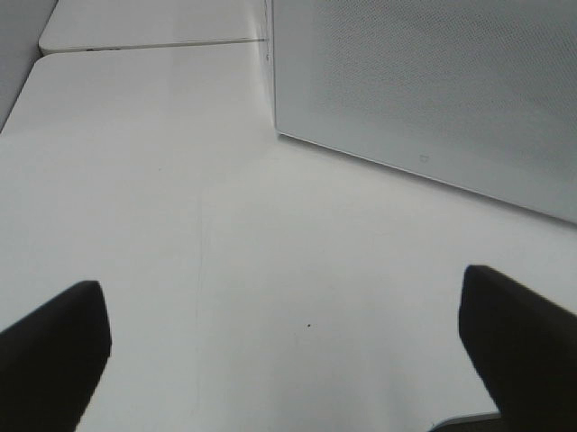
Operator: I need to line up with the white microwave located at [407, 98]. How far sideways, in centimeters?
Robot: 11.5 centimeters to the right
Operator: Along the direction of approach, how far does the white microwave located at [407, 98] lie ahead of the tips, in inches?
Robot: 12.2 inches
